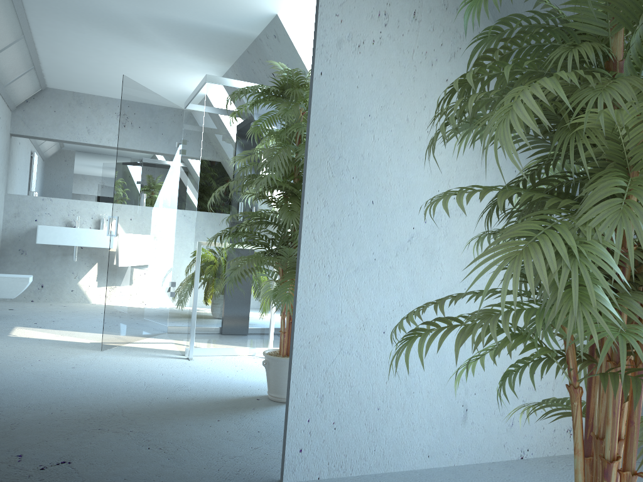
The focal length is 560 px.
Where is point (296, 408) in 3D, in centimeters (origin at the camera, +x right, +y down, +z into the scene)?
(-9, 63, 209)

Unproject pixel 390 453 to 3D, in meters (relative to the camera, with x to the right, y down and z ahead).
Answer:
(0.28, 0.86, 2.25)

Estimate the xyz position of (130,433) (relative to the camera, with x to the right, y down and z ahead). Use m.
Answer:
(-0.64, 0.65, 1.88)

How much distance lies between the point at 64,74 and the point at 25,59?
115 millimetres

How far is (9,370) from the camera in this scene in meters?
1.73

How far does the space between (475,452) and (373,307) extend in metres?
0.82

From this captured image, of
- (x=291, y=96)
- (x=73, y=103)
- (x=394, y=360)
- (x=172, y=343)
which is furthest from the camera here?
(x=394, y=360)

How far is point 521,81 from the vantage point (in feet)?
4.19

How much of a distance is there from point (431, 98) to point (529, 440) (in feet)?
5.20

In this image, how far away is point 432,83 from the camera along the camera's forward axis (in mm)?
2292

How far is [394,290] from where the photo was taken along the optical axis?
2.24 metres

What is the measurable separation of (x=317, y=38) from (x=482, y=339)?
1434mm

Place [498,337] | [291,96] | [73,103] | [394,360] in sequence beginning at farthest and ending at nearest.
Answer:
1. [498,337]
2. [394,360]
3. [291,96]
4. [73,103]

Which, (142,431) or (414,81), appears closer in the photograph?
(142,431)

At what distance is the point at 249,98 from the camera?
2011 mm

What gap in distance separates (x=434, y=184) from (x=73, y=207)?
1371 millimetres

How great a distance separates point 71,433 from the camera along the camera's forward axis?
1.80 metres

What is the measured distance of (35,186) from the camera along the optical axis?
1751 mm

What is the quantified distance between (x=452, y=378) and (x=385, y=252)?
63cm

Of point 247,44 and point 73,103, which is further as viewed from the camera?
point 247,44

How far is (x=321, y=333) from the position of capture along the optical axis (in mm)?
2121

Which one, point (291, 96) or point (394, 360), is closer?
point (291, 96)

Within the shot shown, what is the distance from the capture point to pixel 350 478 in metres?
2.16
